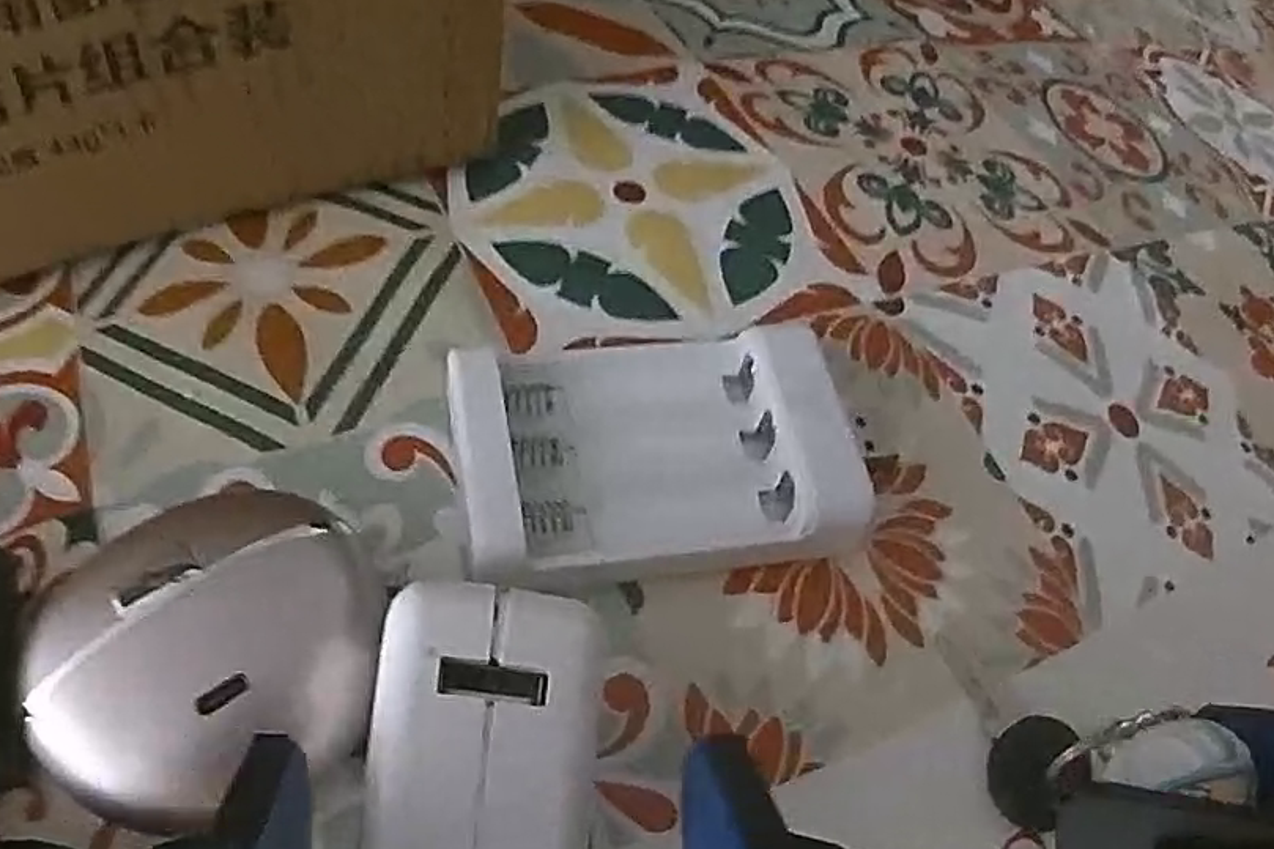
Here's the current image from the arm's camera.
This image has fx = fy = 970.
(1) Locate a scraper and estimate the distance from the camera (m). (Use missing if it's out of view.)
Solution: missing
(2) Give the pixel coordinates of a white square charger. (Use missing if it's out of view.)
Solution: <476, 758>
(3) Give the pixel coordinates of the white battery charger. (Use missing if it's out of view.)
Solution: <646, 451>
